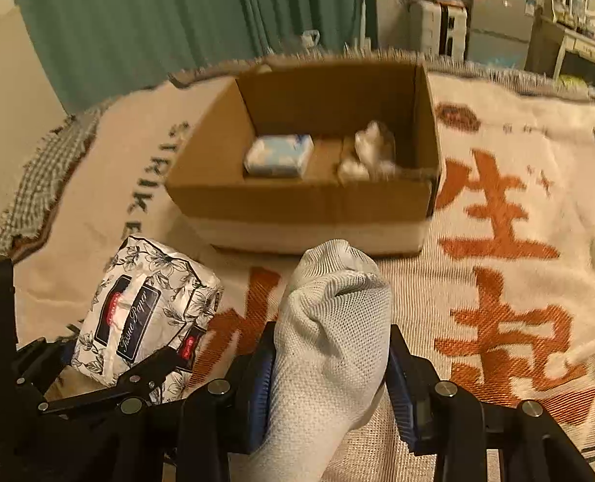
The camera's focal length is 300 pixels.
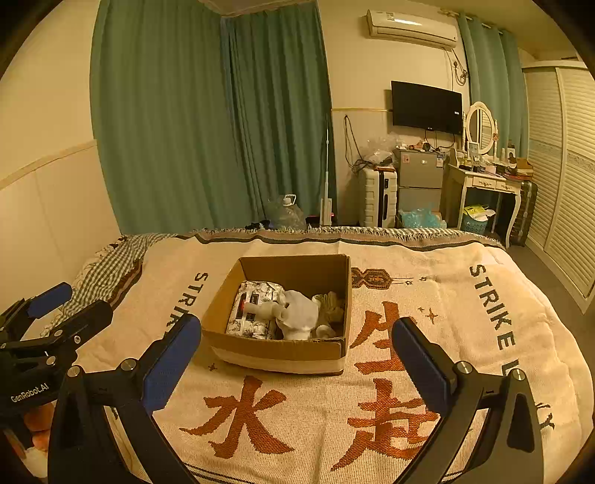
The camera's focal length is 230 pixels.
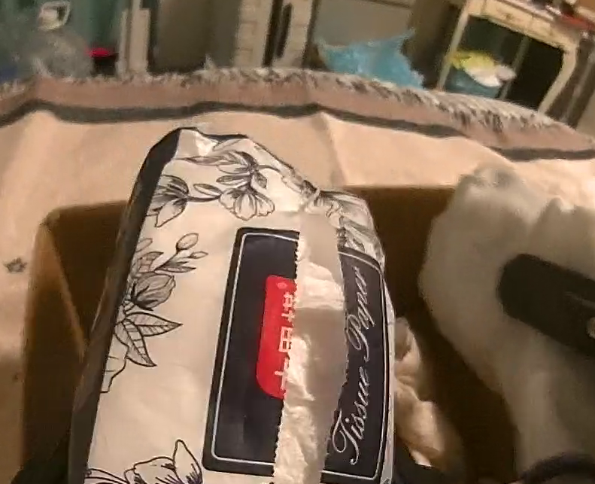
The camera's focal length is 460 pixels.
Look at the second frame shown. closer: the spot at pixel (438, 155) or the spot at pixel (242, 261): spot at pixel (242, 261)
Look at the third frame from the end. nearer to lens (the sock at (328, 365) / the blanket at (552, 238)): sock
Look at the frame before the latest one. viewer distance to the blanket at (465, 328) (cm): 33.7
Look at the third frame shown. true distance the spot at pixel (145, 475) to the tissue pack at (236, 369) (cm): 2.5
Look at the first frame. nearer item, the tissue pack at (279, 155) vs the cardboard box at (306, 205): cardboard box
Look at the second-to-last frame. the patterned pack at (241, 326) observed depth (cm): 36.8
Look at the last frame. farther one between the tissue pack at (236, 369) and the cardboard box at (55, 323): cardboard box
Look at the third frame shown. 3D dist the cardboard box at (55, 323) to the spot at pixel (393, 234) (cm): 15.1
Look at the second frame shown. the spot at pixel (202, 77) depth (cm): 129.6
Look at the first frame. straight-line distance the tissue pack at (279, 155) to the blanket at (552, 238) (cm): 33.0
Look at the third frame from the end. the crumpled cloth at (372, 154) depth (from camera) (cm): 28.7
